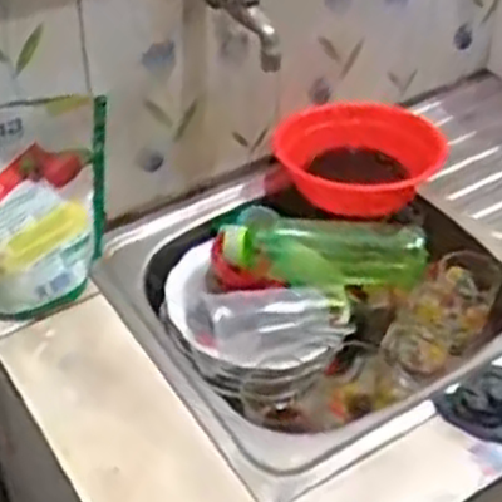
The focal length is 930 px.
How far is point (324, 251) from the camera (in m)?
1.008
